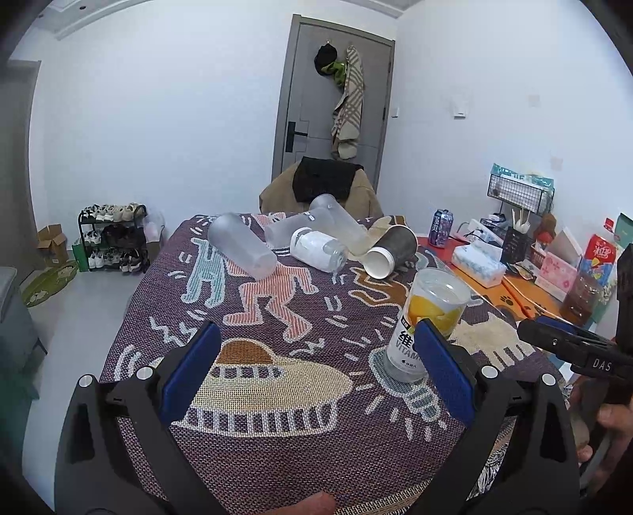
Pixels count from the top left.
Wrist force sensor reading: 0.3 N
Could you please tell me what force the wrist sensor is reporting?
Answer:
0.3 N
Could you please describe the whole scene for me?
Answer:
A room with white walls has a table in the foreground covered by a patterned purple cloth, with several cups lying or standing on it. To the right is a cluttered surface with tissues, boxes and a drink can, while a grey door and a rack of shoes are in the background. Black gripper jaws with blue pads reach in from the bottom of the view.
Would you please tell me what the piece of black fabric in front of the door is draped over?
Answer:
The black fabric is draped over the back of a tan chair.
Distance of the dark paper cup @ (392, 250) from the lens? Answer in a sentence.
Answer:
From the lens, the dark paper cup @ (392, 250) is about 18.5 in away.
